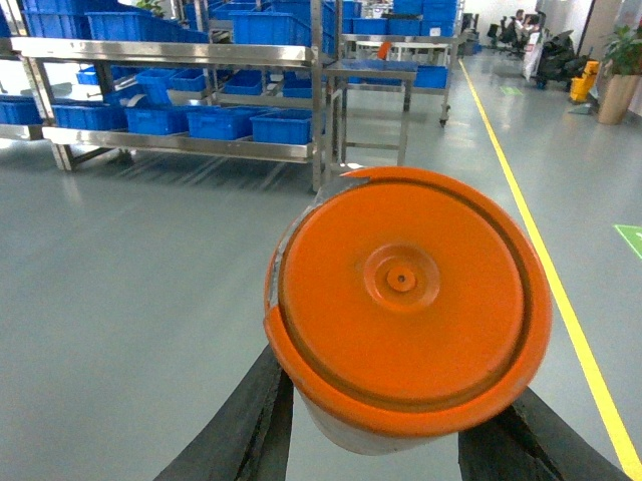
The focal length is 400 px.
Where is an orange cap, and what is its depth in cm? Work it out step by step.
Pixel: (408, 300)
Edge pixels: (284, 237), (534, 374)
Span in the image = √((534 - 284)² + (374 - 237)²) = 285 px
Physical span ≈ 4.6 cm
Distance = focal length · physical span / span in the image = 400 · 4.6 / 285 = 6.5 cm
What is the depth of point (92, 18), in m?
2.23
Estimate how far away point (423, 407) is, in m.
0.06
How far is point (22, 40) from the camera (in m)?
2.36
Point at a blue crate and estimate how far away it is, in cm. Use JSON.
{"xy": [266, 125], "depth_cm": 236.6}
